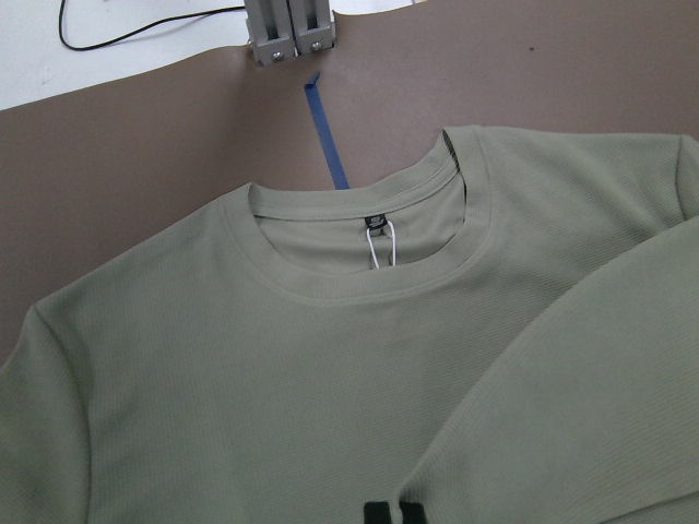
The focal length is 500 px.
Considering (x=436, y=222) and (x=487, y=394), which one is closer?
(x=487, y=394)

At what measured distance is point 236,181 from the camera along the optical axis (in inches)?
15.03

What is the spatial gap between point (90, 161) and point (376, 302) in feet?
0.821

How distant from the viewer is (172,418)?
0.316m

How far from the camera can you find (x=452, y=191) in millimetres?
369

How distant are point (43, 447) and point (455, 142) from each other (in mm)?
346

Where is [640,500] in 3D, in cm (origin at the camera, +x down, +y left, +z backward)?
(11.2, -13.5, -23.5)

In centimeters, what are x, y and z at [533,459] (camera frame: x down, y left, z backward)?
(8.6, -7.9, -21.9)

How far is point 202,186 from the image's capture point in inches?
15.02

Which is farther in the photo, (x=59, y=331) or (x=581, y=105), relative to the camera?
(x=581, y=105)

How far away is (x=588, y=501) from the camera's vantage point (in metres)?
0.225

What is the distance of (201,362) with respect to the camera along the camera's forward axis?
329 mm

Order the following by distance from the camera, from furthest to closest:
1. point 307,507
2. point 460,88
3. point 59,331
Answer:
point 460,88 → point 59,331 → point 307,507

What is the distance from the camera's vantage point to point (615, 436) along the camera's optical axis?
23.7 cm

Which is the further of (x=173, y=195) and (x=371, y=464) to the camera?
(x=173, y=195)

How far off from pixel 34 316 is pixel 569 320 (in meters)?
0.336

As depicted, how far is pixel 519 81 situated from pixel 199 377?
13.00 inches

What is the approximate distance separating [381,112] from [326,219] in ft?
0.340

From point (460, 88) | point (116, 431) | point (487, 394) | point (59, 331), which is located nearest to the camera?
point (487, 394)

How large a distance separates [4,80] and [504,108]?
0.543 meters

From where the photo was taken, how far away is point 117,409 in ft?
1.048

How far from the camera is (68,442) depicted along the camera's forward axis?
31.3 centimetres

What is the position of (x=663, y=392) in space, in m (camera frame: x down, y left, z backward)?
(0.067, -0.159, -0.256)
